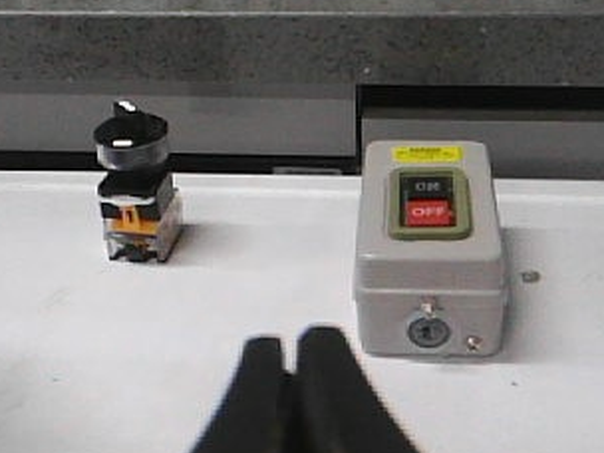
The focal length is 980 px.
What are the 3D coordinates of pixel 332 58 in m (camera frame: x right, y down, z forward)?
(0.016, -0.086, 0.494)

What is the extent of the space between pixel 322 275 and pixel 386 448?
370 mm

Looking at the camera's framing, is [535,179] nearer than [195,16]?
No

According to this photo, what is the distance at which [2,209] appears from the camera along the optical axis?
520 mm

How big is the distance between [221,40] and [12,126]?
140mm

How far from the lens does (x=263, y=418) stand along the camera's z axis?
0.09 meters

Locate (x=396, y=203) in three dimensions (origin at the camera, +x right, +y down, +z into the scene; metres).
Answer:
(0.039, -0.010, 0.406)

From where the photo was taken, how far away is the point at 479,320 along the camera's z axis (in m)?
0.39

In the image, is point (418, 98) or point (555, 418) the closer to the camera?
point (555, 418)

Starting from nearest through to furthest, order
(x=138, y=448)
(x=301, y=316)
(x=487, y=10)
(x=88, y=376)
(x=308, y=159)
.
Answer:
(x=138, y=448), (x=88, y=376), (x=301, y=316), (x=487, y=10), (x=308, y=159)

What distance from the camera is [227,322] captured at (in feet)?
1.41

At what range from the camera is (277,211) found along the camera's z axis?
0.51 m

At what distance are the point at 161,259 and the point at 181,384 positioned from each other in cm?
8.9

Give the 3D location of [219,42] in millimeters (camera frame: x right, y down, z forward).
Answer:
(-42, -94, 497)

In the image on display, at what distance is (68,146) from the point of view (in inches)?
21.84

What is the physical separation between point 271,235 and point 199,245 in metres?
0.04

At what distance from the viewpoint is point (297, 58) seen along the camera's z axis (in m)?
0.50

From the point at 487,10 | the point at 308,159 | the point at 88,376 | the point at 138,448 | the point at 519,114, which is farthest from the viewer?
the point at 308,159

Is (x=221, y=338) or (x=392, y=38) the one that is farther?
(x=392, y=38)

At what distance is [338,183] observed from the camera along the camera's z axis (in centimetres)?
52.9

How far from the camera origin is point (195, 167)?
55.3 cm

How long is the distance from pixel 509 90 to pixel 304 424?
0.44 metres

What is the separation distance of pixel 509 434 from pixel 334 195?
188mm
